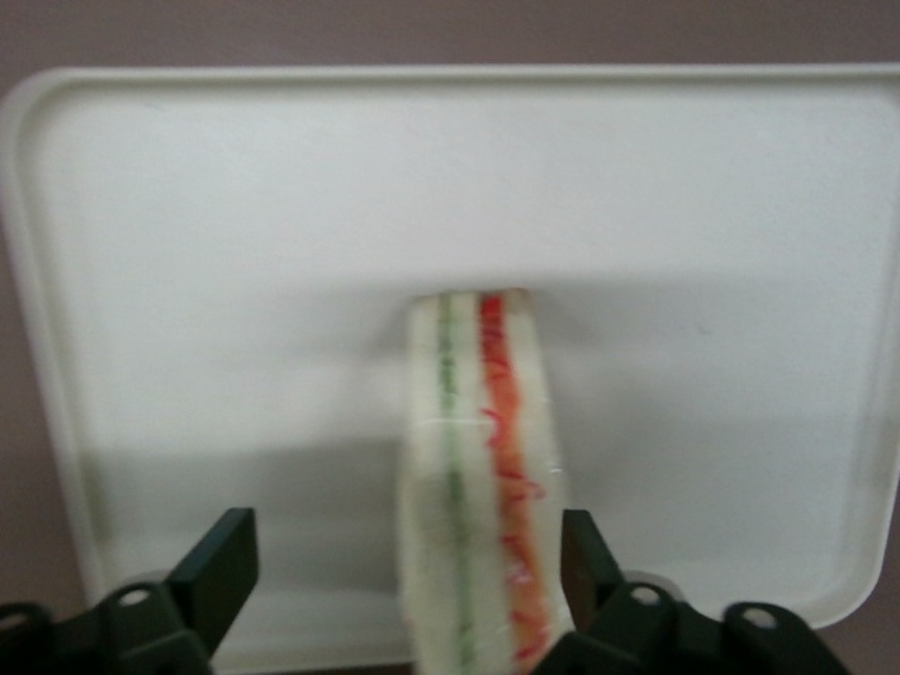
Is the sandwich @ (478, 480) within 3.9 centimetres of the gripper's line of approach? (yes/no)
Yes
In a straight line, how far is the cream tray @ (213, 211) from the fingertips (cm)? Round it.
15 centimetres
